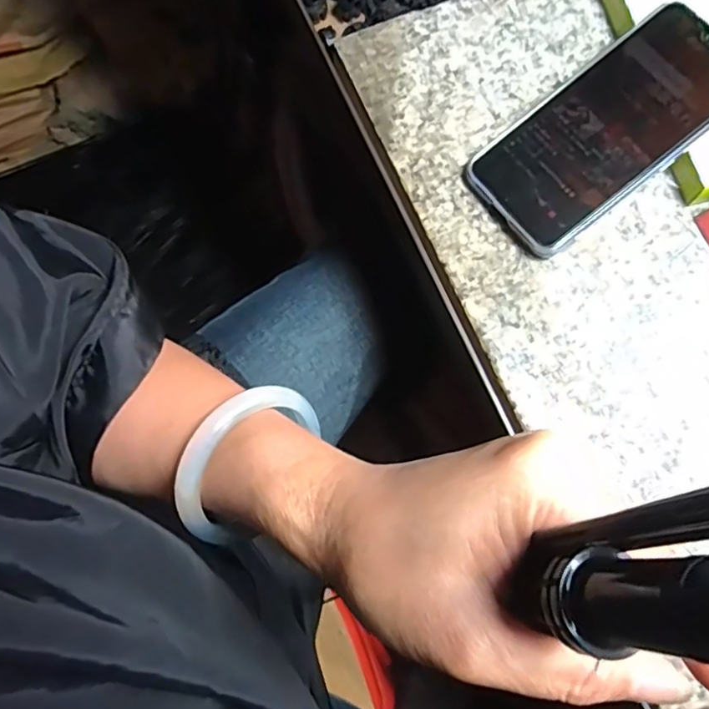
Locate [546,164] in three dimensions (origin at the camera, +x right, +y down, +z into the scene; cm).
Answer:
(11.1, -10.9, 34.3)

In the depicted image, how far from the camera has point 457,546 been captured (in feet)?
0.495

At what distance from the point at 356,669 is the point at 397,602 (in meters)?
0.446

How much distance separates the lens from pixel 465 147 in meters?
0.365

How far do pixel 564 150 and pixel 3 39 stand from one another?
3.497 feet

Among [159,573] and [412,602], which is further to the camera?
[159,573]

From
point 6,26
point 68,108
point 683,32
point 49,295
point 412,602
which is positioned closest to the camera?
point 412,602

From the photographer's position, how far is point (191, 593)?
23.6 centimetres

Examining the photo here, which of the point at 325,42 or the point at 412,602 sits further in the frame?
the point at 325,42

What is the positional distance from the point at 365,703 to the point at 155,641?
0.382 meters

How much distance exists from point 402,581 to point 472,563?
0.79 inches

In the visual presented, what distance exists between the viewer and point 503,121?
0.369 meters

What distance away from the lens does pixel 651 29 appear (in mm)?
349

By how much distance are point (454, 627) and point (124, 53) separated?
1221mm

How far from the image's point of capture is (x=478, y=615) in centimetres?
14.7

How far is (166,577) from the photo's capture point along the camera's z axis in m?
0.224

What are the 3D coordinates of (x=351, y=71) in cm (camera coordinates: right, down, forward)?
(-0.2, -17.7, 38.2)

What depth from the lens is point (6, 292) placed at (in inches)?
9.67

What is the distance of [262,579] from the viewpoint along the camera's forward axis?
408 mm

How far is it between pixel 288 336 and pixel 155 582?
0.256 metres

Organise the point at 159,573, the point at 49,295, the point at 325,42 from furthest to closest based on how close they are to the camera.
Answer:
the point at 325,42, the point at 49,295, the point at 159,573

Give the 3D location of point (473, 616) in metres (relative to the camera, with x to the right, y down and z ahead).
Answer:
(0.031, 0.068, 0.147)
